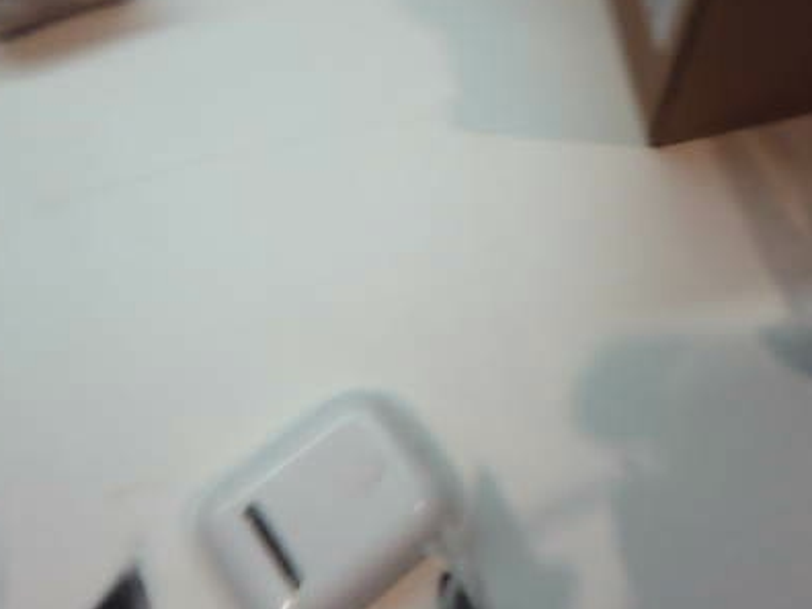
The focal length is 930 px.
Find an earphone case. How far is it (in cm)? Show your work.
Location: (322, 517)
Opposite edges: (275, 442), (384, 594)
Size in the image = √((384 − 275)² + (594 − 442)²) = 187 px
Real size ≈ 4.5 cm
Distance from the camera = focal length × real size ÷ size in the image = 930 × 4.5 ÷ 187 = 22.4 cm
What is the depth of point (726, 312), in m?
0.248
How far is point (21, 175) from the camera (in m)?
0.300
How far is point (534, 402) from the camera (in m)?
0.246
